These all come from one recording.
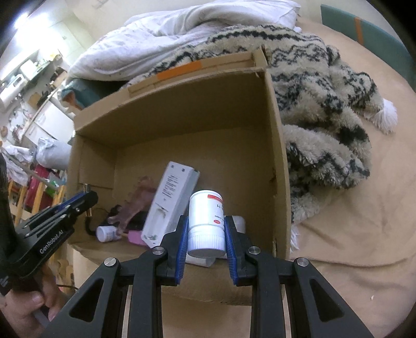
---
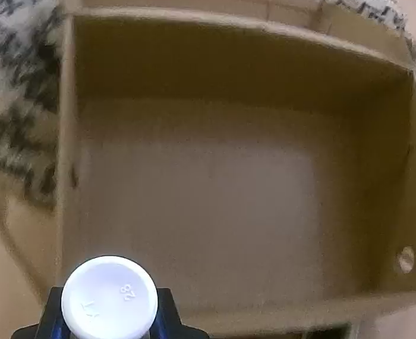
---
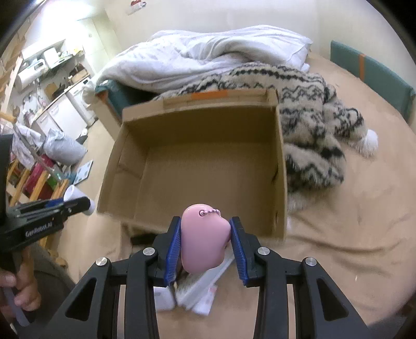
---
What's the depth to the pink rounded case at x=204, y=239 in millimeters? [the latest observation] 104 millimetres.
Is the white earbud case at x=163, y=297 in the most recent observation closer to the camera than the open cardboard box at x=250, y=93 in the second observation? Yes.
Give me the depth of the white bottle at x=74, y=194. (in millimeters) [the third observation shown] 155 millimetres.
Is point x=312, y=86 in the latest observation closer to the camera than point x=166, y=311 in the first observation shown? No.
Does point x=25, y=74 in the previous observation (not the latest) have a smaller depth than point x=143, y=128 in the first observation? No.
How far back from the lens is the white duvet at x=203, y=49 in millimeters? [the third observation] 575 millimetres.
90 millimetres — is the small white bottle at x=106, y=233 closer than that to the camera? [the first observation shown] No.
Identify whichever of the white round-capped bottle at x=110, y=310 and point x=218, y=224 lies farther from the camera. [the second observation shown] Point x=218, y=224.
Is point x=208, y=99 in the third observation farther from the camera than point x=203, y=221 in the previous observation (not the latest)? Yes.
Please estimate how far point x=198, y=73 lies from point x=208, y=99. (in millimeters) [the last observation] 240 millimetres.
